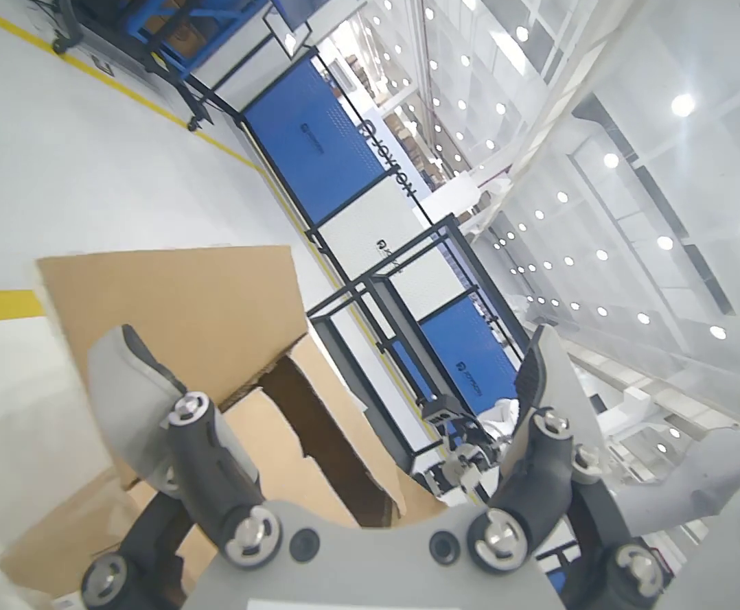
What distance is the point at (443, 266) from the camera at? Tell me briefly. The distance between the lens and the point at (443, 266) is 3189 mm.
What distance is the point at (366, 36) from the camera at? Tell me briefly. The distance between the lens and the point at (366, 36) is 4736 mm.
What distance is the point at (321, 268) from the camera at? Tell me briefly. The distance between the lens and the point at (321, 268) is 3217 mm.
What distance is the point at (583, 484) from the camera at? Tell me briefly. The distance between the lens and the point at (583, 484) is 73 mm.
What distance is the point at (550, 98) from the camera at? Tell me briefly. The distance between the lens and the point at (550, 98) is 3791 mm.
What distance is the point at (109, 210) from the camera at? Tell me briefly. The distance between the lens and the point at (109, 210) is 1334 mm.
